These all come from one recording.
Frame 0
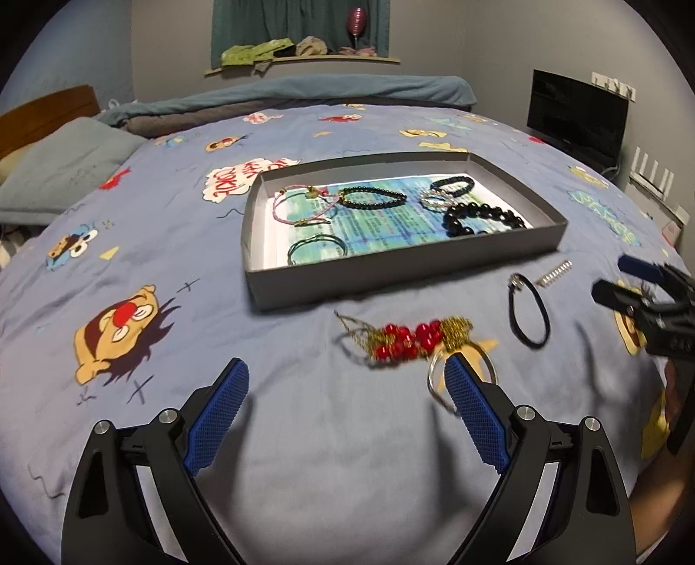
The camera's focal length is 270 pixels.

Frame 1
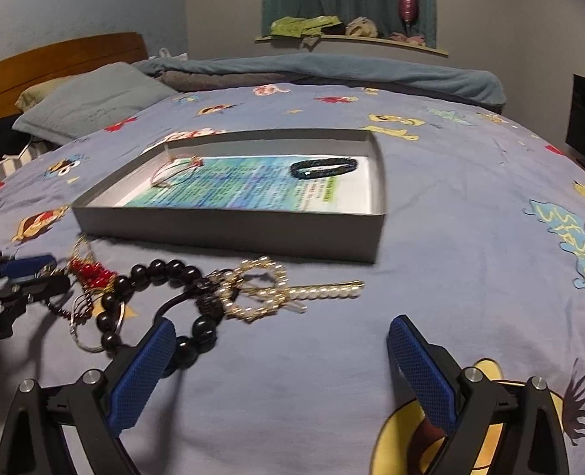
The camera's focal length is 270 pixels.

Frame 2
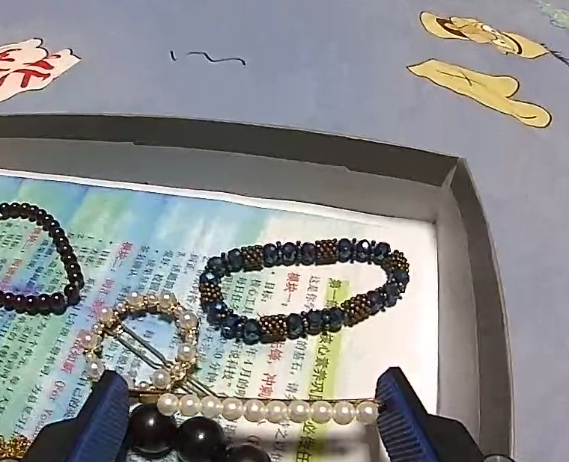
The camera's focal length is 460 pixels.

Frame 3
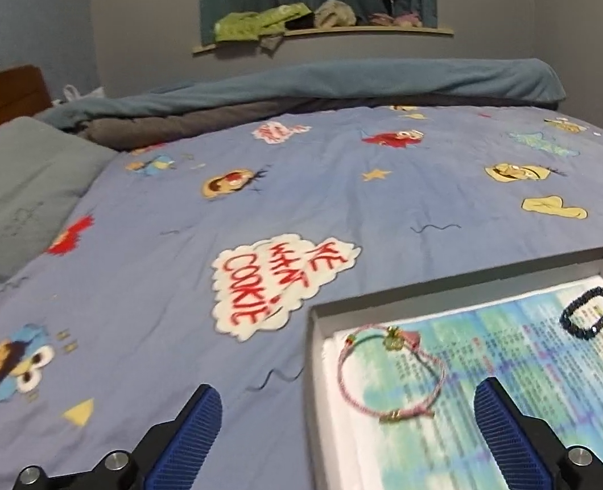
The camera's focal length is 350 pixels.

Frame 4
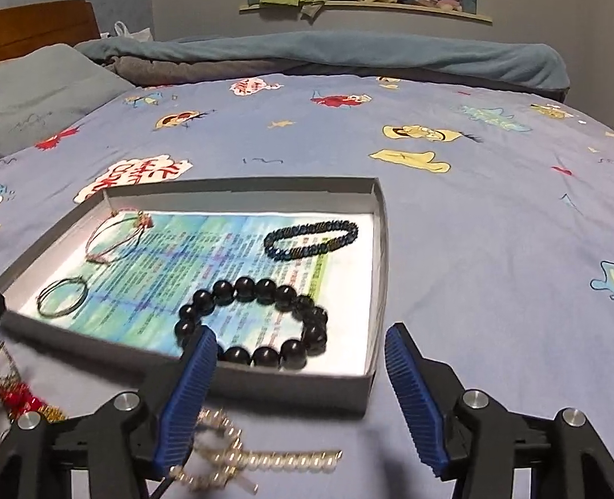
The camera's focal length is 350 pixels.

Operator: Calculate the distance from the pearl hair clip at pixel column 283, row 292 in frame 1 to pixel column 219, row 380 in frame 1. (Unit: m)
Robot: Looks like 0.058 meters.
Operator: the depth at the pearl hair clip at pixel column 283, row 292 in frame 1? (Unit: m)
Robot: About 0.143 meters from the camera.
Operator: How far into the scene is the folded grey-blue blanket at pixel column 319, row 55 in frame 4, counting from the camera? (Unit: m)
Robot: Roughly 1.021 meters.
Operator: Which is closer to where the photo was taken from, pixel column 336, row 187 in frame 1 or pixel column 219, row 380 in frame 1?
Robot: Pretty sure it's pixel column 219, row 380 in frame 1.
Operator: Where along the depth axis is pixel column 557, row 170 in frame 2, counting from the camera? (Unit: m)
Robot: The camera is 0.227 meters from pixel column 557, row 170 in frame 2.
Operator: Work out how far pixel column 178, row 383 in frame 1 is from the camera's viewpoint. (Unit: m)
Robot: The depth is 0.110 meters.
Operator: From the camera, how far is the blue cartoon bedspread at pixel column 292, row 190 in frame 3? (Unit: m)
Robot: Looks like 0.527 meters.
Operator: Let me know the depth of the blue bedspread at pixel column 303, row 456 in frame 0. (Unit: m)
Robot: It's 0.108 meters away.
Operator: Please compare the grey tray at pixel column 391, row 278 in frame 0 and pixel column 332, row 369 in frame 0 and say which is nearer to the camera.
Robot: Pixel column 332, row 369 in frame 0 is nearer the lens.
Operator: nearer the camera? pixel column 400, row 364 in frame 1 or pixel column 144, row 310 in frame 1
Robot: The closer one is pixel column 400, row 364 in frame 1.
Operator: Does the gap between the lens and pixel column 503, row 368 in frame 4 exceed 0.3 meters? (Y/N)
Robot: N
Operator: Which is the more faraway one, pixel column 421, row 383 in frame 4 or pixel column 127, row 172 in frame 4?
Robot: Pixel column 127, row 172 in frame 4 lies farther out.
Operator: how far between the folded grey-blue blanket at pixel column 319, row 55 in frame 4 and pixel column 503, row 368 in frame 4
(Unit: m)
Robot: Just about 1.105 meters.
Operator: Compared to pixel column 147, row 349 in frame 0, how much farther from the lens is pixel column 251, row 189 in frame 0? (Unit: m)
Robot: Around 0.109 meters deeper.
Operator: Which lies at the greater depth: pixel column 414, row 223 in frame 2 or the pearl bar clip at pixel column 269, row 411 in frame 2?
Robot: That's pixel column 414, row 223 in frame 2.
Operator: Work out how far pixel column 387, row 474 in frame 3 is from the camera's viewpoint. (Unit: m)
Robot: 0.165 meters or so.
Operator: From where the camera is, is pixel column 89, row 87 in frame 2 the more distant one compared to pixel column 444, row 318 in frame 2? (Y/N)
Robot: Y
